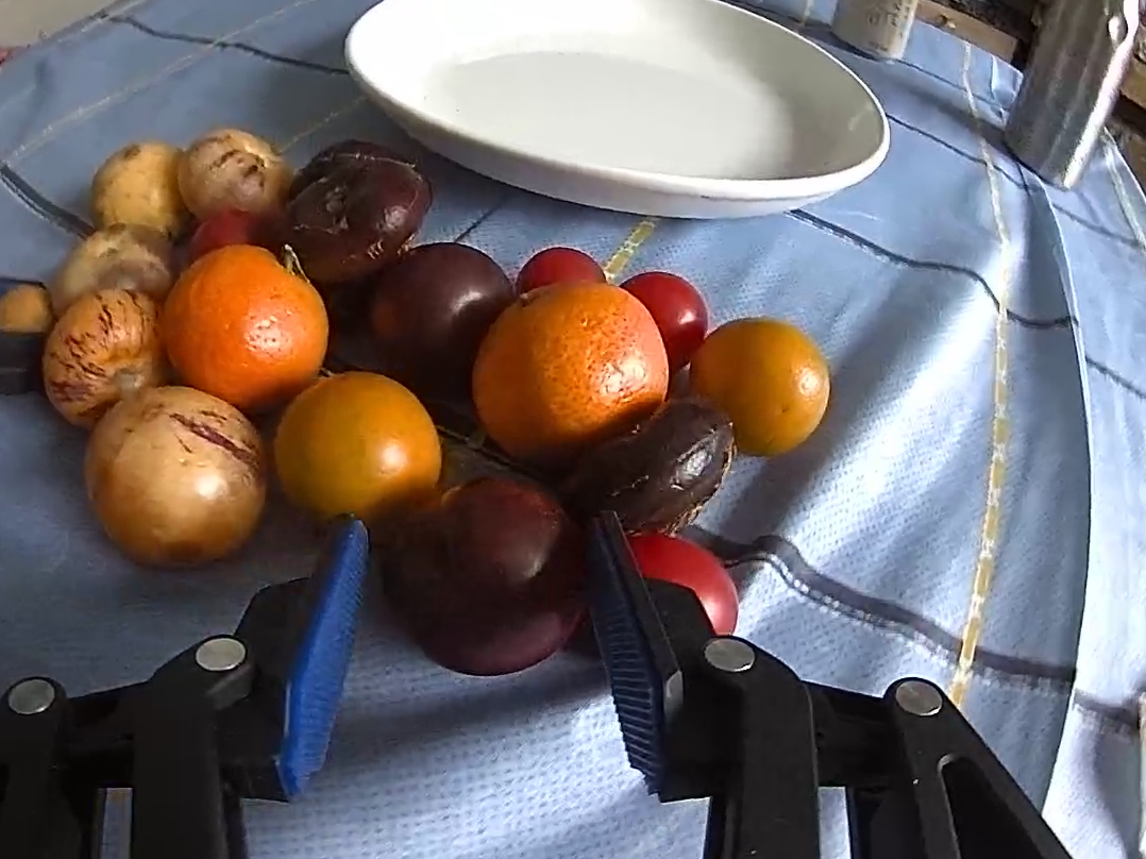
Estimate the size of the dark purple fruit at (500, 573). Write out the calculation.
Actual size ≈ 3.8 cm
Endpoints: (408, 631), (574, 527)
Apparent size = √((574 - 408)² + (631 - 527)²) = 196 px
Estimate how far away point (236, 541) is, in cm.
13.6
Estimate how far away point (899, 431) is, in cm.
16.8
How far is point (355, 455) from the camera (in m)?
0.133
